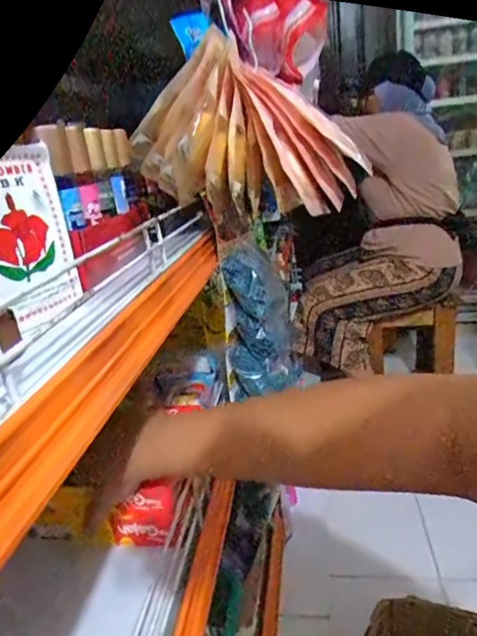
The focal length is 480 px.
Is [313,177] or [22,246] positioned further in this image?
[313,177]

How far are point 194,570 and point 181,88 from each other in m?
0.46

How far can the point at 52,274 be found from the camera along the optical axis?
305 mm

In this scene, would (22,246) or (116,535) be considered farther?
(116,535)

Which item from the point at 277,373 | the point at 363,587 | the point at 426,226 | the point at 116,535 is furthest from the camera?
the point at 426,226

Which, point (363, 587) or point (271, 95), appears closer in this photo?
point (271, 95)

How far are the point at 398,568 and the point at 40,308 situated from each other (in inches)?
44.23

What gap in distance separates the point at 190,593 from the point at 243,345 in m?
0.26

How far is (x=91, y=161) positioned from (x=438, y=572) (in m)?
1.14

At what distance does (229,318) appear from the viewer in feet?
1.84

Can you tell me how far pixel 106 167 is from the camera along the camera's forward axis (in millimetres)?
428

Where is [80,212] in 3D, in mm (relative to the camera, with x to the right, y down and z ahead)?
(-120, -80, 365)

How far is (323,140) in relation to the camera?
18.70 inches

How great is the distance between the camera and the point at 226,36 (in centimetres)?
46.8

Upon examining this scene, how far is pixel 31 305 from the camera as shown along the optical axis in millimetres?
288

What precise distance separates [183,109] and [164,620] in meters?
0.45

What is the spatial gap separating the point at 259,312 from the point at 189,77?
9.99 inches

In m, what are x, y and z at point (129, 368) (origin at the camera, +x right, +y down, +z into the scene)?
(-0.068, 0.031, 0.300)

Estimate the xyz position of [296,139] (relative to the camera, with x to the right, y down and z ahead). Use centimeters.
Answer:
(5.7, -17.7, 47.9)

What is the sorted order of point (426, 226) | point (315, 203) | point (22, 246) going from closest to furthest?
point (22, 246) < point (315, 203) < point (426, 226)

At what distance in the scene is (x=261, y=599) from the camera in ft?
2.16

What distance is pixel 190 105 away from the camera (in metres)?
0.47

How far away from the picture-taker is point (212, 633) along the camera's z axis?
616 millimetres
